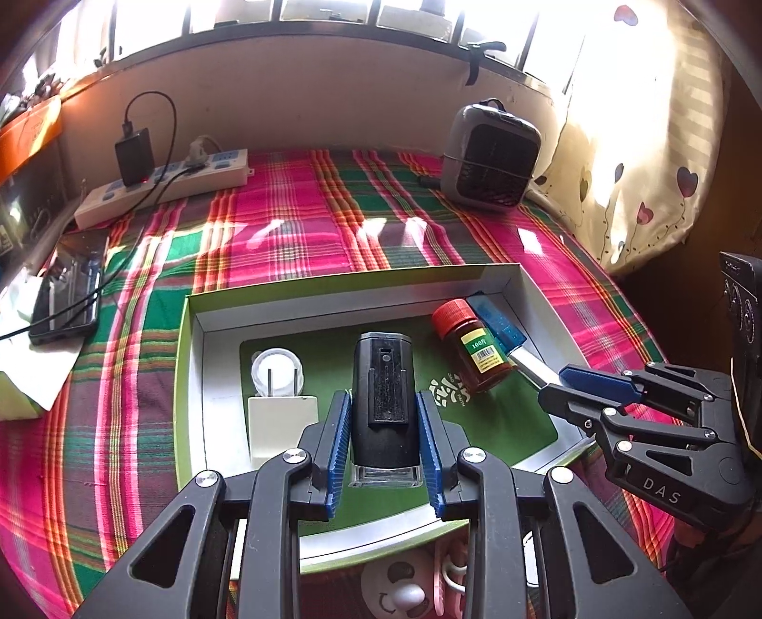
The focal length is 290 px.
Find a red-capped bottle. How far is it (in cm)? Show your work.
Location: (472, 346)
Endpoints: (449, 357), (490, 331)
Size in pixels = √((490 - 449)² + (357 - 331)²) = 49 px
Actual size ≈ 3.0 cm
Depth = focal length · actual size / size in pixels = 290 · 3.0 / 49 = 17.8 cm
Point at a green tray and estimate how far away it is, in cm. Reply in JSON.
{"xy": [504, 420], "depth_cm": 16.9}
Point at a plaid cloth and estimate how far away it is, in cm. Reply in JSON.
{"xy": [324, 198], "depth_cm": 29.9}
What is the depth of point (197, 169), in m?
0.267
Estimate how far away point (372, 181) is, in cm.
34.8
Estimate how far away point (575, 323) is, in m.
0.246
